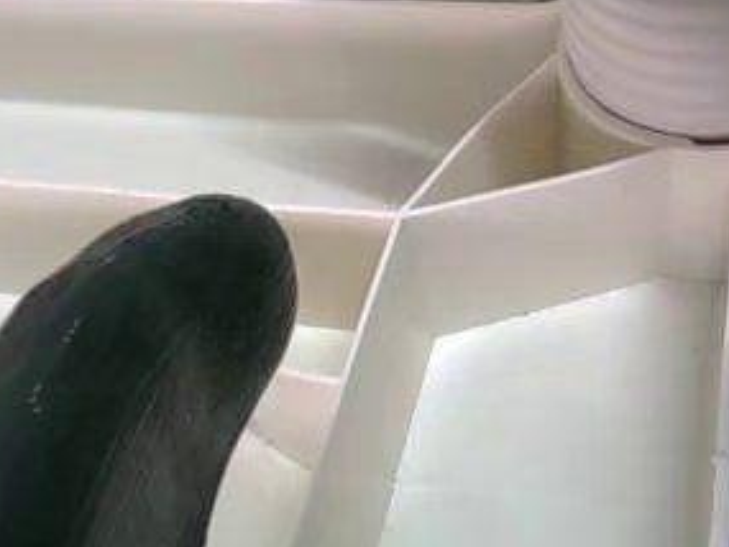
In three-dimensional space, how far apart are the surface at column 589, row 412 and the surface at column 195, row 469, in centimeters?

10.7 centimeters

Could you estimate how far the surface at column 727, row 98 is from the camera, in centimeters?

16.4 centimeters

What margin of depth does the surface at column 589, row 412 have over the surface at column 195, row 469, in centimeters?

9.4 centimeters

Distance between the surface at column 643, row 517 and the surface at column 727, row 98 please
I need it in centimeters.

6.9 centimeters

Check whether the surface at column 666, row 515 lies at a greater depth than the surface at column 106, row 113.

Nope

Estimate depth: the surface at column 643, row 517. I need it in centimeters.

16.3 centimeters

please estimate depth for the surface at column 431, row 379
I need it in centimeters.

18.8 centimeters

